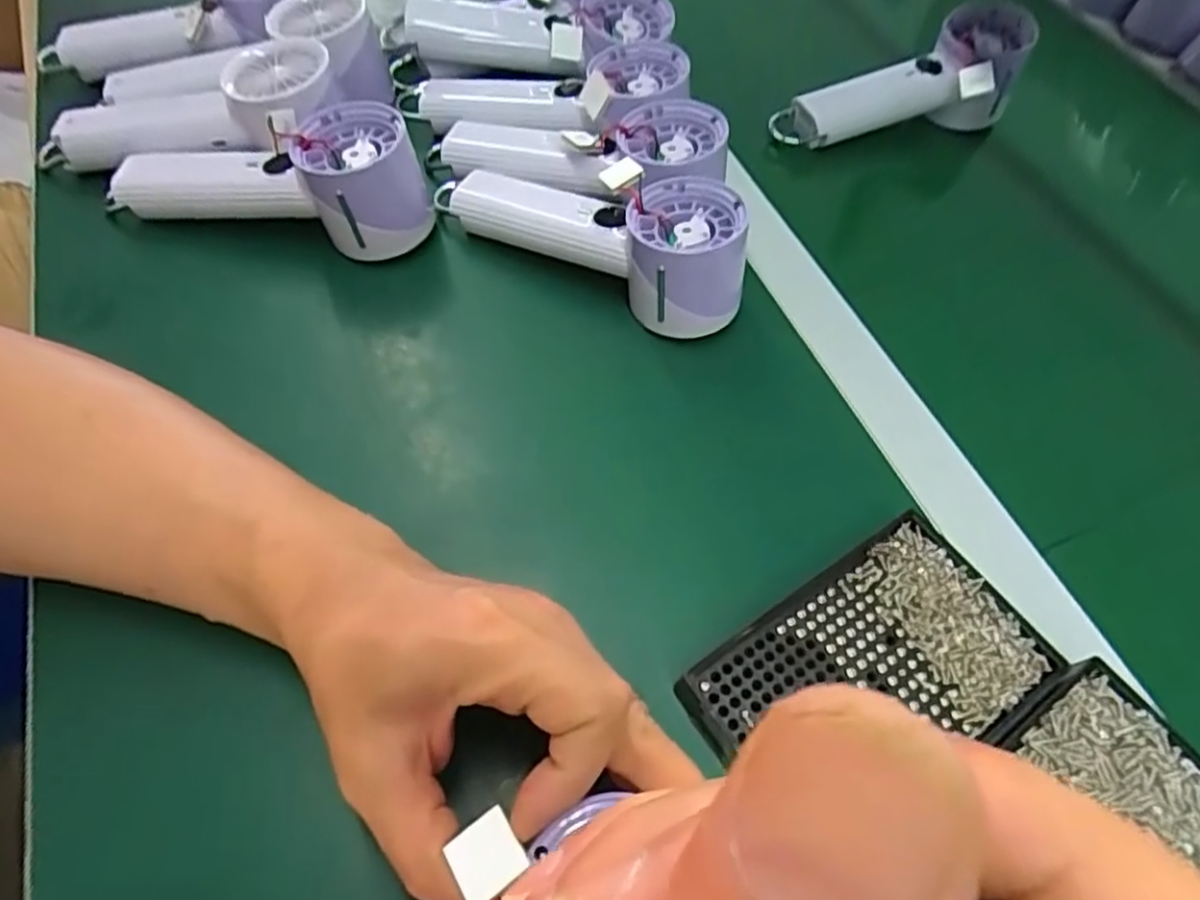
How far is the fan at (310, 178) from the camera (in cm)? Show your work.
Opposite edges: (109, 211), (410, 136)
Physical size: about 17.8 cm
Apparent size = sqrt((410 - 109)^2 + (211 - 136)^2) = 310 px
Focal length: about 700 px
Depth = focal length * physical size / apparent size = 700 * 17.8 / 310 = 40.2 cm
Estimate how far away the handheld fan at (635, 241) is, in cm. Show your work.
Opposite edges: (469, 172), (735, 316)
Physical size: about 17.0 cm
Apparent size = sqrt((735 - 469)^2 + (316 - 172)^2) = 302 px
Depth = focal length * physical size / apparent size = 700 * 17.0 / 302 = 39.4 cm
